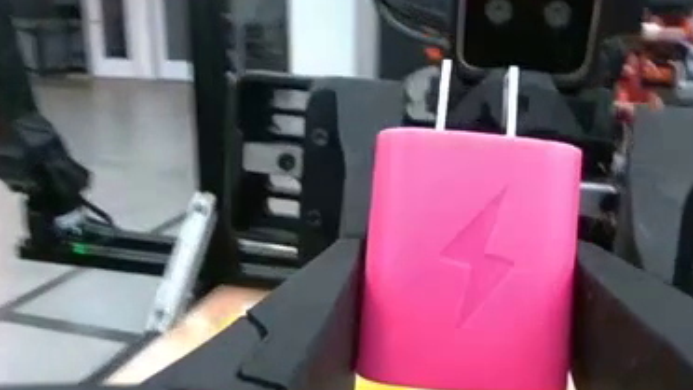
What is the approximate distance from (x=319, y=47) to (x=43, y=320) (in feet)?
10.867

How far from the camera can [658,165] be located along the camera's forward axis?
137mm

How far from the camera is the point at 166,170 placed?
12.171ft

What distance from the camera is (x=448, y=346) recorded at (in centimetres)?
8.8

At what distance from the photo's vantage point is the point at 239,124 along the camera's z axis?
0.198m

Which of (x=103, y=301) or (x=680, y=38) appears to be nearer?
(x=680, y=38)

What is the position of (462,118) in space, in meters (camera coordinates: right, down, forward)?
(0.037, -0.024, 0.185)

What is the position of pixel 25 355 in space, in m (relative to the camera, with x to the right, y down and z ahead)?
(-1.150, 0.573, 2.300)

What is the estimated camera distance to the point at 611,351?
0.079 meters

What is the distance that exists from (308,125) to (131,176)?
3630 mm

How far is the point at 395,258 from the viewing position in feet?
0.292

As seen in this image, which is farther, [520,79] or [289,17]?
[289,17]

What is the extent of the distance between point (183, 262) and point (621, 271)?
0.592 metres

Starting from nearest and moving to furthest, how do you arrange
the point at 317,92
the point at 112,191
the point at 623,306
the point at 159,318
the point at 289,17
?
the point at 623,306 → the point at 317,92 → the point at 159,318 → the point at 112,191 → the point at 289,17

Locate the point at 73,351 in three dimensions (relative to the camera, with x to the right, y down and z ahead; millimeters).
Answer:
(-986, 566, 2312)

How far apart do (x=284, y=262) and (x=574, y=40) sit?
0.571 meters

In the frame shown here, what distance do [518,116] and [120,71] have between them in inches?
218.38

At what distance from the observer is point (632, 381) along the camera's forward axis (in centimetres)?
7.4

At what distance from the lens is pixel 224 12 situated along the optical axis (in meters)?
0.615

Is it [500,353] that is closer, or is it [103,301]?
[500,353]

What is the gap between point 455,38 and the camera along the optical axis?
18.8 cm

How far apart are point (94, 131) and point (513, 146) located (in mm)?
4875

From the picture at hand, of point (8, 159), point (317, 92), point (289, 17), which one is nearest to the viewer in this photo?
point (317, 92)
